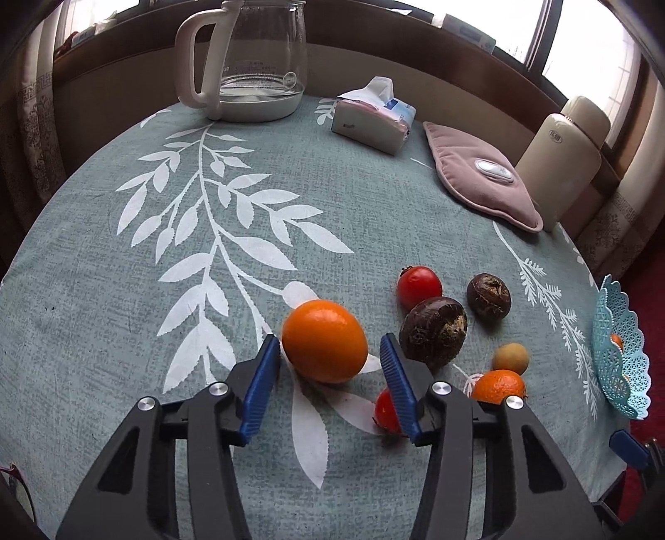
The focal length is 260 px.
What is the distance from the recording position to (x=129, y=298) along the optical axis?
11.8 centimetres

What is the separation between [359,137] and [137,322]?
29.9 cm

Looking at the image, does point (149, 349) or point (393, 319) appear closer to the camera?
point (149, 349)

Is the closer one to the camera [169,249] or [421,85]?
[169,249]

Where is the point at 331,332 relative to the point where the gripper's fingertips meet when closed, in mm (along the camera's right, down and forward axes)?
(1, -10, -25)

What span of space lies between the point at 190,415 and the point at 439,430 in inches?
2.98

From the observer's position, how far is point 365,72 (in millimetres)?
384

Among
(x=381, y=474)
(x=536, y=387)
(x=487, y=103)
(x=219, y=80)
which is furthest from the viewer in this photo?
(x=487, y=103)

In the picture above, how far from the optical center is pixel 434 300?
0.426ft

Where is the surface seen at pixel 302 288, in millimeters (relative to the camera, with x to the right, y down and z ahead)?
(-16, 8, 151)

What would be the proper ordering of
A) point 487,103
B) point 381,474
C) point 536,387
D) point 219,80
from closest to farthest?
point 381,474
point 536,387
point 219,80
point 487,103

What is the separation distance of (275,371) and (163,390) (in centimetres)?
6.1

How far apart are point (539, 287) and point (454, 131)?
27.7 centimetres

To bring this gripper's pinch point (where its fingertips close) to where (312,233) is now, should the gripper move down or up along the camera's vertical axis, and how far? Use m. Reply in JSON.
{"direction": "up", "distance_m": 0.063}

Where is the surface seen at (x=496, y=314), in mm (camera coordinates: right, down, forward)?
(120, 29, 155)

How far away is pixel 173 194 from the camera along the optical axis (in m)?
0.17

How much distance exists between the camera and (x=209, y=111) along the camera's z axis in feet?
0.84

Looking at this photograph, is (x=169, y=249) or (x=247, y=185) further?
(x=247, y=185)

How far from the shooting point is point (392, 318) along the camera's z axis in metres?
0.15

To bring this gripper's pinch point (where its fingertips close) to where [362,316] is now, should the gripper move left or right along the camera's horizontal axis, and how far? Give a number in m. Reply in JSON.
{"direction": "right", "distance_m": 0.019}

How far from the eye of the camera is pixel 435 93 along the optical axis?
401mm

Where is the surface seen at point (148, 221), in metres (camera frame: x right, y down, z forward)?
(-0.133, -0.039, 0.151)

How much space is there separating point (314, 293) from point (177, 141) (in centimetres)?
22.8

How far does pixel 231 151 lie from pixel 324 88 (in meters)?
0.33

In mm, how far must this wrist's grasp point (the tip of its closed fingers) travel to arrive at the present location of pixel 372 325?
31

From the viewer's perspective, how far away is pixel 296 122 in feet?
0.98

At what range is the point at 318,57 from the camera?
0.36 meters
